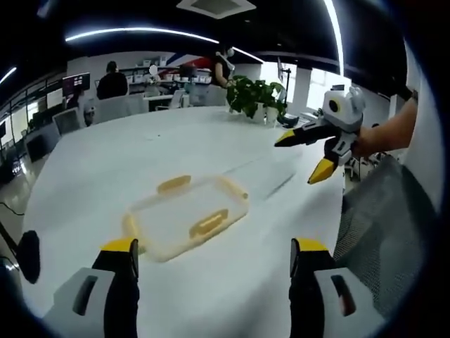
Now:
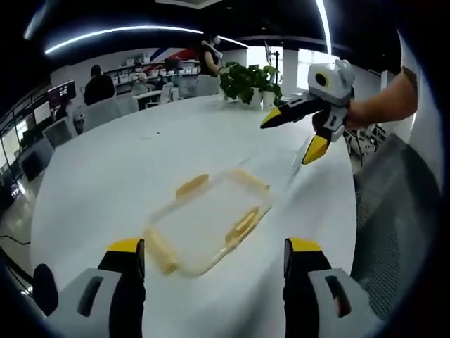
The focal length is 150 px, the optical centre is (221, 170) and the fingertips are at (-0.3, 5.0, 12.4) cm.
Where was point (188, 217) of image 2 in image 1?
[164, 211]
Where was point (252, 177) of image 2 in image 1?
[231, 184]
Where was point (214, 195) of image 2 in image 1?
[194, 195]
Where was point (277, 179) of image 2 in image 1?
[258, 189]
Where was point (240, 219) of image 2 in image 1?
[205, 217]
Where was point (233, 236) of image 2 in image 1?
[197, 232]
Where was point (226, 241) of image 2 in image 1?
[190, 235]
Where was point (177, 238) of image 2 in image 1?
[151, 227]
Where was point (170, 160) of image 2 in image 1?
[164, 161]
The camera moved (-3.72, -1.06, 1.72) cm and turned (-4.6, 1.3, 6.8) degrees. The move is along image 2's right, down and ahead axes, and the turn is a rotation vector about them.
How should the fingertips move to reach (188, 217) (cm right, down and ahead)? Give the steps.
In image 1: (164, 211)
Lens distortion: too large to triangulate
Estimated depth ≈ 20.1 cm
Right of the camera ≈ -4.8 cm
Down from the camera ≈ 6.5 cm
Offset = (right, down, depth) - fingertips = (-4.8, 6.5, 20.1) - (-0.3, 5.0, 12.4) = (-4.5, 1.5, 7.7) cm
Would closing now pinch that exact spot? no
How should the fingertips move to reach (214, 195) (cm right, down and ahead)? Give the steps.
In image 1: (194, 195)
Lens distortion: small
Without the rotation = (194, 195) rotated by (4.6, -1.3, -6.8) degrees = (193, 186)
Shift in x = 193 - 214 = -21 px
Pixels from centre = 193 - 221 = -28 px
Depth = (focal length · move right - pixels from centre · move ahead) / shift = (150 · (-3.72) - (-28) · 1.72) / (-21) = (-558 - (-48.16)) / (-21) = -509.84 / (-21) = 24.3 cm
Right of the camera = (x - centre x) · depth / focal length = (214 - 221) · 24.3 / 150 = -1.1 cm
Down from the camera = (y - centre y) · depth / focal length = (195 - 170) · 24.3 / 150 = 4.0 cm
Offset = (right, down, depth) - fingertips = (-1.1, 4.0, 24.3) - (-0.3, 5.0, 12.4) = (-0.8, -1.0, 11.9) cm
Would closing now pinch that exact spot? no
